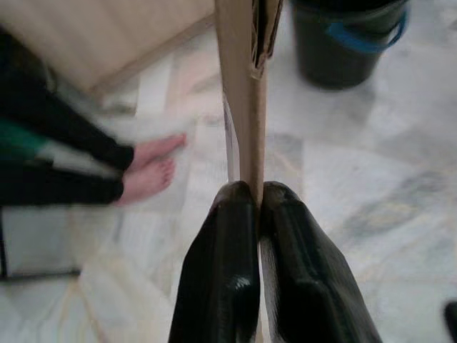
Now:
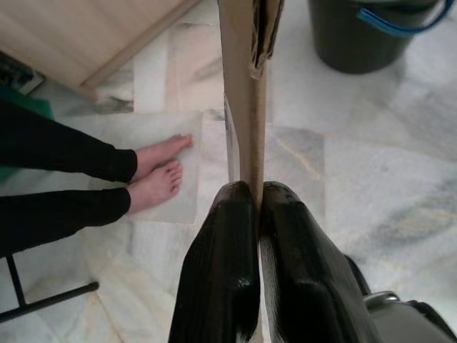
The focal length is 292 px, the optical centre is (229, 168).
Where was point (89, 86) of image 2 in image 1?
[98, 91]
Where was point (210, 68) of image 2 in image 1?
[207, 82]
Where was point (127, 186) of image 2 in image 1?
[122, 177]
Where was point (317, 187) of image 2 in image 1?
[296, 183]
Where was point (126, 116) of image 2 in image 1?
[128, 118]
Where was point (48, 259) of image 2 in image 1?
[33, 247]
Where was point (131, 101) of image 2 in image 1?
[134, 107]
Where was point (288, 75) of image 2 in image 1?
[275, 90]
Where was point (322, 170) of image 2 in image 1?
[301, 168]
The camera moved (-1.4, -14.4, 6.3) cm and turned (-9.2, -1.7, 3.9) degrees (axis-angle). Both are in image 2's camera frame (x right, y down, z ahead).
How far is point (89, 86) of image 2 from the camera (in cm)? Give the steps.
Same point in image 1: (98, 91)
Lens distortion: small
With the camera's turn undone = (98, 91) rotated by (9.2, 1.7, -3.9) degrees = (95, 49)
Disparity in y = 49 - 86 = -37 px
Pixels from centre = 49 - 168 = -119 px
Depth = (focal length × move down - pixels from centre × move ahead) / disparity = (292 × (-14.4) - (-119) × 6.3) / (-37) = (-4204.8 - (-749.7)) / (-37) = -3455.1 / (-37) = 93.4 cm
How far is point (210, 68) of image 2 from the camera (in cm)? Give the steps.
Same point in image 1: (207, 82)
Lens distortion: small
With the camera's turn undone = (207, 82) rotated by (9.2, 1.7, -3.9) degrees = (207, 30)
Disparity in y = 30 - 68 = -38 px
Pixels from centre = 30 - 168 = -138 px
Depth = (focal length × move down - pixels from centre × move ahead) / disparity = (292 × (-14.4) - (-138) × 6.3) / (-38) = (-4204.8 - (-869.4)) / (-38) = -3335.4 / (-38) = 87.8 cm
